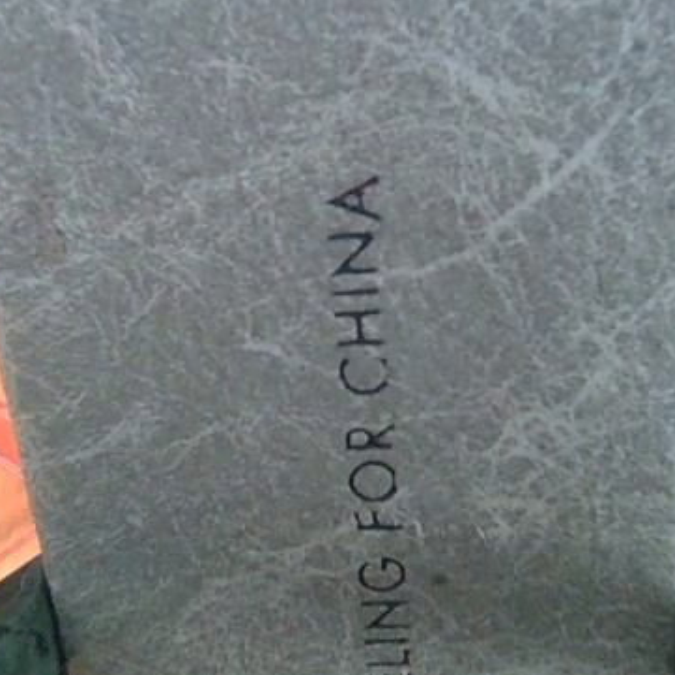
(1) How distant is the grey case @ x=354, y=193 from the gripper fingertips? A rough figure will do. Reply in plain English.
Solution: Straight-line range from the fingertips to the grey case @ x=354, y=193: 6 cm.
